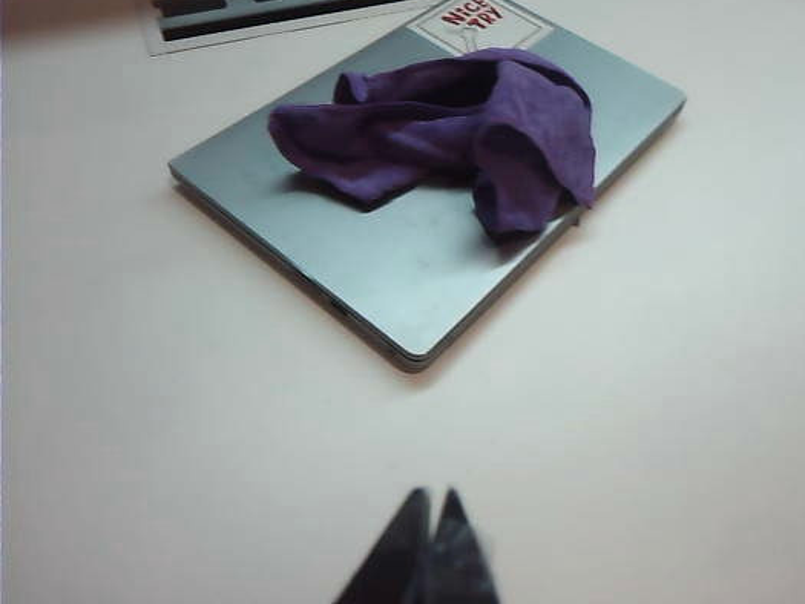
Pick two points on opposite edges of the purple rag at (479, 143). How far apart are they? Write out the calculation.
Actual span ≈ 20.0 cm
Edge pixels: (294, 163), (589, 132)
Apparent span = √((589 − 294)² + (163 − 132)²) = 297 px
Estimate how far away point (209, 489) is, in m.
0.355
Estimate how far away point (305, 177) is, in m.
0.468
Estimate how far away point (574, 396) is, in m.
0.407
